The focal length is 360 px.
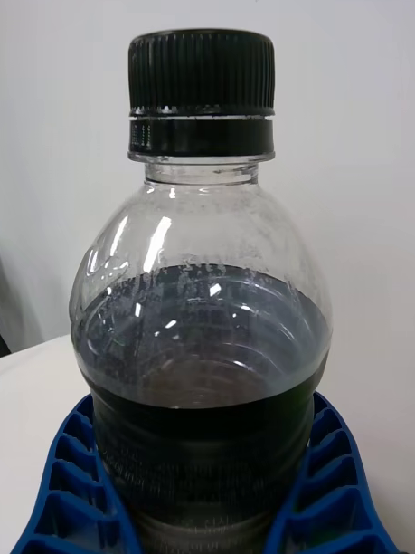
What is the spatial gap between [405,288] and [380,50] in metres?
0.178

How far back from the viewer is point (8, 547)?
443mm

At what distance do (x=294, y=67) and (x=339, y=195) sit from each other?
11.7cm

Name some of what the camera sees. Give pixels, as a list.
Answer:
- PET bottle (201, 281)

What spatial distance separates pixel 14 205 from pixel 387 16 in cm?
104.0

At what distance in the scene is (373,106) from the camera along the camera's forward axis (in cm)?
26.5

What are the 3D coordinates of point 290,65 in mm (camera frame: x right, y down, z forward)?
(72, -182, 304)

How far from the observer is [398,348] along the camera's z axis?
304 millimetres

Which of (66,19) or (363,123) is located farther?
(66,19)

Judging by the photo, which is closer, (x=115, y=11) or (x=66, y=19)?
(x=115, y=11)

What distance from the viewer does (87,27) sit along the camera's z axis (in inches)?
20.81

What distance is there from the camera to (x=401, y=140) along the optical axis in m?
0.258

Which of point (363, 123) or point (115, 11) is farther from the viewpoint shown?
point (115, 11)

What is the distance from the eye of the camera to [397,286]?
290mm

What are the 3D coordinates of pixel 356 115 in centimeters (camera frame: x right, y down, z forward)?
(11.6, -12.6, 27.5)

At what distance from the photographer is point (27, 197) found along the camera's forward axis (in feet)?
3.028

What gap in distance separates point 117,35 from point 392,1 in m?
0.378

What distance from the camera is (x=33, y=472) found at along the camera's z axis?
0.555 meters
